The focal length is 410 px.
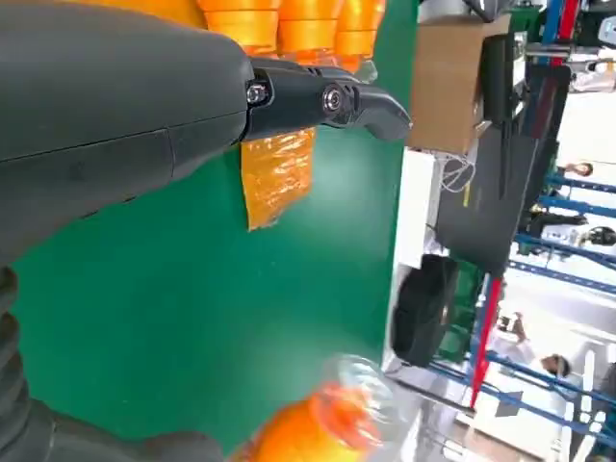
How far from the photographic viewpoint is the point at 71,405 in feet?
1.040

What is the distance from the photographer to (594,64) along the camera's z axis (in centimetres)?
345.9

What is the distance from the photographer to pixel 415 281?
1.034 metres

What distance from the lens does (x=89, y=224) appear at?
0.297 meters

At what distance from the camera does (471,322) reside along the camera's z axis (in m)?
3.022

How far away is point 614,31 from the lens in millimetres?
3172

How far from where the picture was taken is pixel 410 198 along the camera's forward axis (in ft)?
2.840

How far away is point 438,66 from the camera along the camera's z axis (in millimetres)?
698
